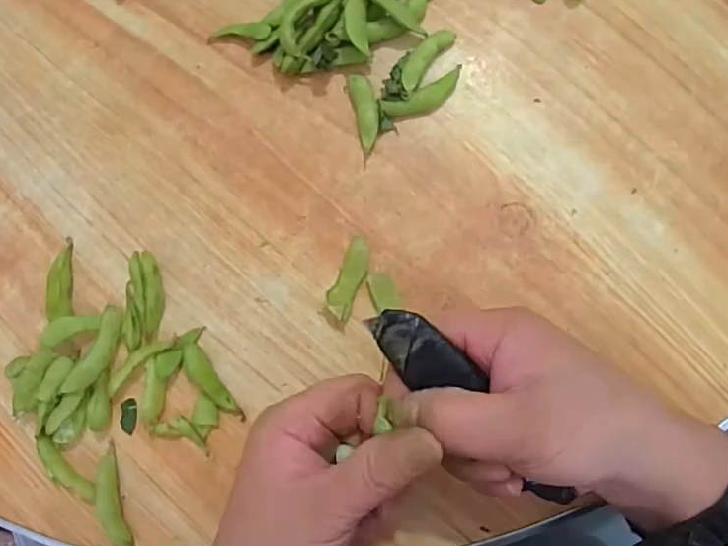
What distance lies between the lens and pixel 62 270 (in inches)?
12.23

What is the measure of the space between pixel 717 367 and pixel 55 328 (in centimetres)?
36.6

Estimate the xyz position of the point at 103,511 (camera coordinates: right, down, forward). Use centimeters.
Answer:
(-14.4, 12.7, 29.0)

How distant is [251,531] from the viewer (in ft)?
0.74

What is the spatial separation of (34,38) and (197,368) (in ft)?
0.84

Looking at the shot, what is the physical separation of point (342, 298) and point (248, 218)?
0.07 metres

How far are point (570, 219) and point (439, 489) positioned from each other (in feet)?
0.52

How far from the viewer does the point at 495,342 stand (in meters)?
0.23

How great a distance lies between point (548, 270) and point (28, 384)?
290mm

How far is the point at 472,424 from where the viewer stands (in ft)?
0.67

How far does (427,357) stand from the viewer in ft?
0.76

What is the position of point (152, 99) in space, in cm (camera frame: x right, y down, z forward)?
(-12.4, -10.4, 33.1)

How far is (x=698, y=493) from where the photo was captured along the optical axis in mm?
212

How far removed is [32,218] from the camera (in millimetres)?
325

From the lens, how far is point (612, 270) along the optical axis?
0.31 meters

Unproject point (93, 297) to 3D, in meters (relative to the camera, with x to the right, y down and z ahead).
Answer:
(-0.152, 0.012, 0.318)

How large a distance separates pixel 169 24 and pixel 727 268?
1.182 ft

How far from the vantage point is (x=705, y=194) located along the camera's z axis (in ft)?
1.01
